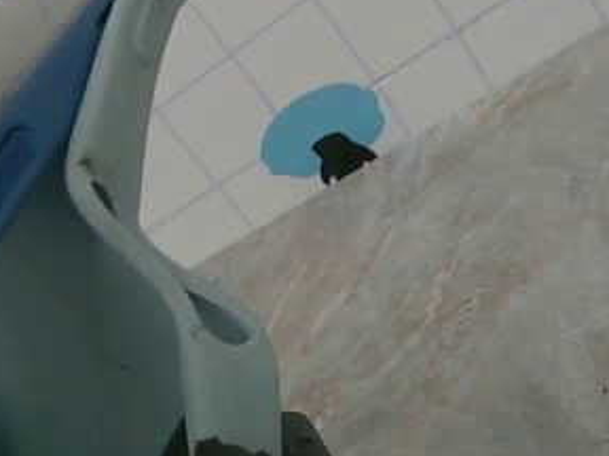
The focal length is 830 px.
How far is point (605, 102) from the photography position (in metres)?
0.441

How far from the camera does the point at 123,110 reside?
9.8cm

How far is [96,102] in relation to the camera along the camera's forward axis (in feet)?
0.304

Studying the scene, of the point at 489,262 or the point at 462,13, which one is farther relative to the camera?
the point at 462,13

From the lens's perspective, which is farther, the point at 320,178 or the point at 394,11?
the point at 320,178

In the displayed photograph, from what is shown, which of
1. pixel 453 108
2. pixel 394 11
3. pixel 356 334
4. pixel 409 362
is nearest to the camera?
pixel 409 362

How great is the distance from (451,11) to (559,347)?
0.244 metres

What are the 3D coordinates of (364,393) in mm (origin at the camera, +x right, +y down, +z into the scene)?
(27, 77, 399)

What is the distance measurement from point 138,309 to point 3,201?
0.022m

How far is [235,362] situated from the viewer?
84 mm

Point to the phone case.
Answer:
(96, 391)

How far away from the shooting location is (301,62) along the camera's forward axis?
52.9 cm

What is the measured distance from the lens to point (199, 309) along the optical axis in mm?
87

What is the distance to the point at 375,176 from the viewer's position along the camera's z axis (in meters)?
0.534

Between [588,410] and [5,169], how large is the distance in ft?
0.937

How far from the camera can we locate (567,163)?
42.6 centimetres

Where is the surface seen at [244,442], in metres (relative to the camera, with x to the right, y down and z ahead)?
(-0.006, 0.020, 0.079)

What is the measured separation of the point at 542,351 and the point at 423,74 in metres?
0.236
